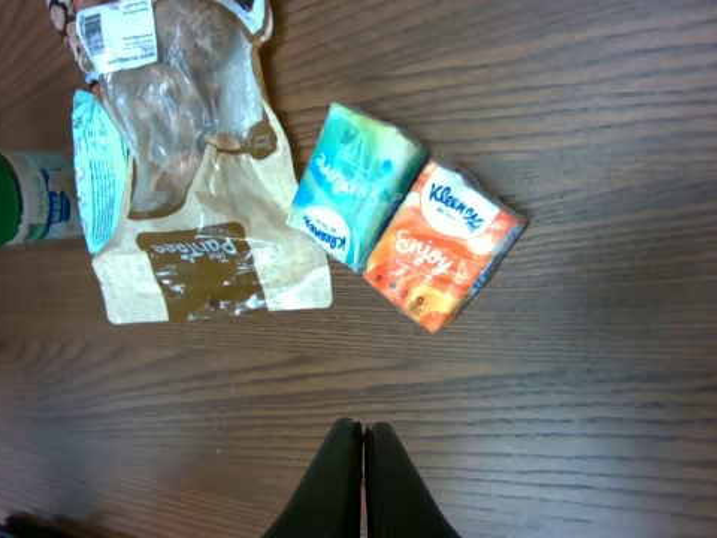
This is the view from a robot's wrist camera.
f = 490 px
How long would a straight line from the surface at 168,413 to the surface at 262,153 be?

23.1 centimeters

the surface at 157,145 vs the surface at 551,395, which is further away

the surface at 157,145

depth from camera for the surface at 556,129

22.9 centimeters

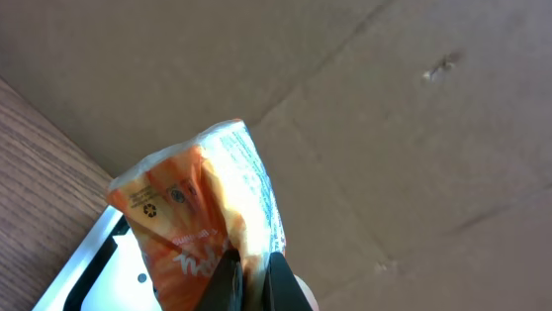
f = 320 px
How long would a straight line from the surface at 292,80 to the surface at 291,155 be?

5.1 centimeters

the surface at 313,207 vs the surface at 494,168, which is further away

the surface at 313,207

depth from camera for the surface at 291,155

21.6 centimeters

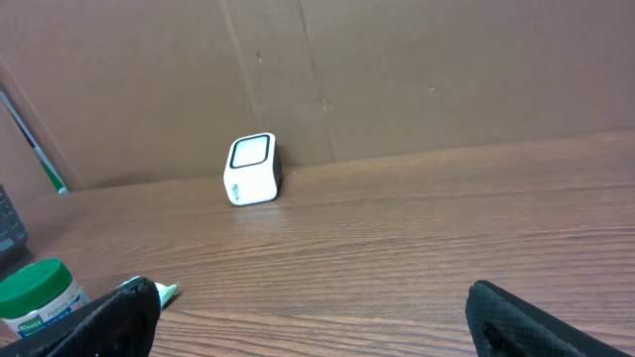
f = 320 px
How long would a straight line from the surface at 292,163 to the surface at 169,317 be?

39.3 centimeters

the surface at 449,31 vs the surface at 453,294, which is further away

the surface at 449,31

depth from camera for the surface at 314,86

60.1 centimeters

